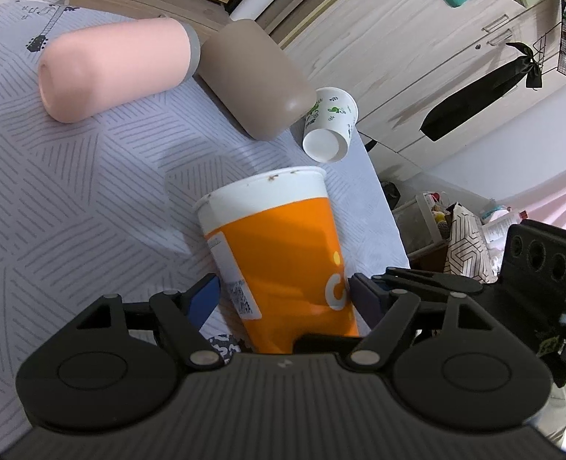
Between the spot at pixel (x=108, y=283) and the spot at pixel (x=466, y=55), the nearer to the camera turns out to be the spot at pixel (x=108, y=283).
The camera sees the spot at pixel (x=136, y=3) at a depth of three hundred twenty-two millimetres.
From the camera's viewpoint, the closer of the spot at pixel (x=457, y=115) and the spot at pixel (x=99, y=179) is the spot at pixel (x=99, y=179).
